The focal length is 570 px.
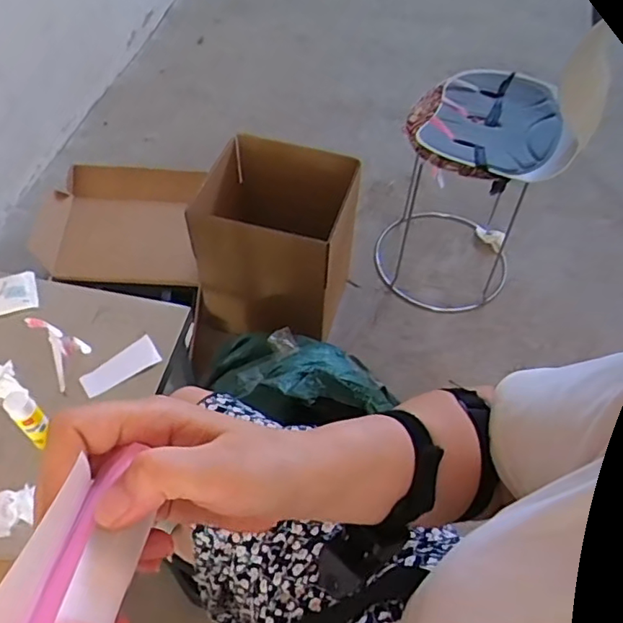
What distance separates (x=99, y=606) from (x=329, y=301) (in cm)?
141.6

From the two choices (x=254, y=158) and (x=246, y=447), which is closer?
(x=246, y=447)

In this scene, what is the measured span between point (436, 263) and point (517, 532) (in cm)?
149.8

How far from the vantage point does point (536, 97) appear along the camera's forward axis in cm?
137.3

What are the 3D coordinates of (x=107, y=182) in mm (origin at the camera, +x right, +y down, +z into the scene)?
(-616, -390, 1728)

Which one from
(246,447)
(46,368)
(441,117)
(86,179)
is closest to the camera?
(246,447)

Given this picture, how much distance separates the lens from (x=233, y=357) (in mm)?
1203

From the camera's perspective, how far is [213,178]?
1427mm

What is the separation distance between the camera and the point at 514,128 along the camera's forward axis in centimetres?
131.2

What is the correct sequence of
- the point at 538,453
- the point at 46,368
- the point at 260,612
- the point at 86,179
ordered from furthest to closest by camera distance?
the point at 86,179
the point at 46,368
the point at 260,612
the point at 538,453

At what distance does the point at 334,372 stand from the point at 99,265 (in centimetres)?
80.9

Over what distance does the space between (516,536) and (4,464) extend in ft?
2.353

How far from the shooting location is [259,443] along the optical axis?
0.269 m

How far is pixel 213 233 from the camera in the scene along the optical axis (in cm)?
117.9

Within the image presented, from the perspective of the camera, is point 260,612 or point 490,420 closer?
point 490,420

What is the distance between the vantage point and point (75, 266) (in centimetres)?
150.8

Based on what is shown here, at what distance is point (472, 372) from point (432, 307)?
0.250 m

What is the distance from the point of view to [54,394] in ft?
2.682

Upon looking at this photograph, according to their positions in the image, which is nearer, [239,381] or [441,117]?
[239,381]

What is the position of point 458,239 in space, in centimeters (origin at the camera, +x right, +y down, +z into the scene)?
(45.7, -22.6, 178.5)

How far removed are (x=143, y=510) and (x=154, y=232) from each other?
139.8cm

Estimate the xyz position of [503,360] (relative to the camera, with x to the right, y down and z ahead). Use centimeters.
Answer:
(49.4, 12.7, 147.3)

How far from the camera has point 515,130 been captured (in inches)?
51.57
